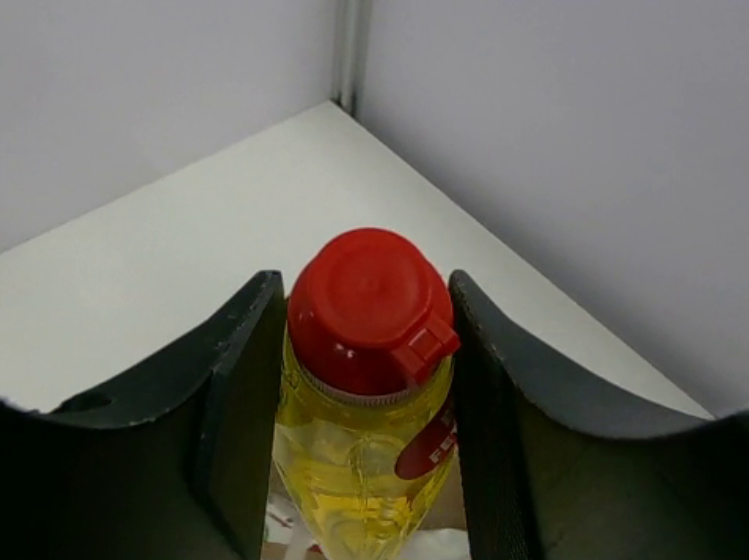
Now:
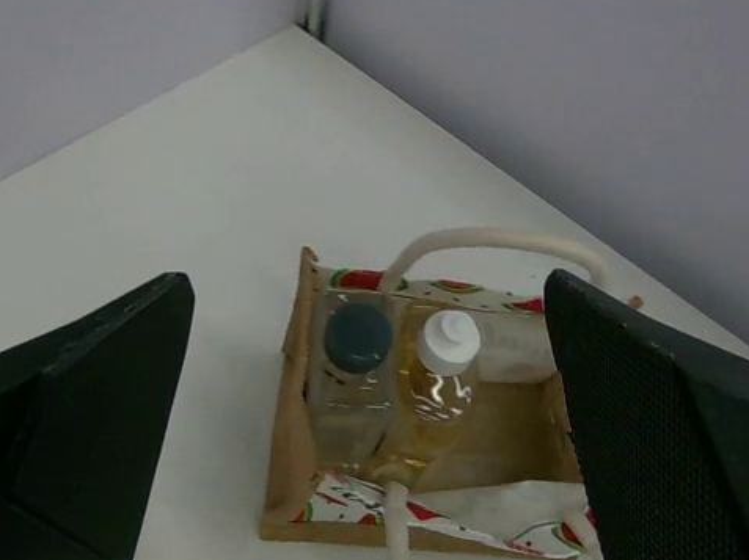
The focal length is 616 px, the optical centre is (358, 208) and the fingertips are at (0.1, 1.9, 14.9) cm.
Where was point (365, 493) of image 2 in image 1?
[286, 511]
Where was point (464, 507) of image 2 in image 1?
[398, 548]
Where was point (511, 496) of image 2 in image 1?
[430, 540]
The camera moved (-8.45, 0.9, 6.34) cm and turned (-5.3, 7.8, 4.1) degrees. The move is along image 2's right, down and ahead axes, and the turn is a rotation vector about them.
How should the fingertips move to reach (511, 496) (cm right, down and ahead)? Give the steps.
Same point in image 1: (430, 540)
Lens distortion: small
Without the rotation = (430, 540) rotated by (5.3, -7.8, -4.1) degrees = (365, 465)
Shift in x = 365 - 511 = -146 px
Pixels from centre = 365 - 358 = 7 px
Depth = (focal length * move right - pixels from centre * move ahead) / shift = (616 * (-8.45) - 7 * 6.34) / (-146) = (-5205.2 - 44.38) / (-146) = -5249.58 / (-146) = 36.0 cm
Right of the camera: about 9.0 cm
Down from the camera: about 17.1 cm
Offset = (right, down, depth) - fingertips = (9.0, 17.1, 36.0) - (0.1, 1.9, 14.9) = (8.9, 15.2, 21.1) cm
If I closed now, would that point be between the fingertips? no
